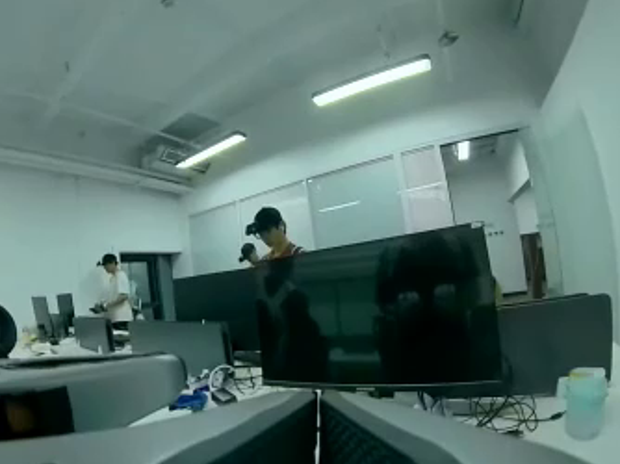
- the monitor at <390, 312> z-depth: 0.63 metres.
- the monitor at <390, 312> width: 0.35 metres.
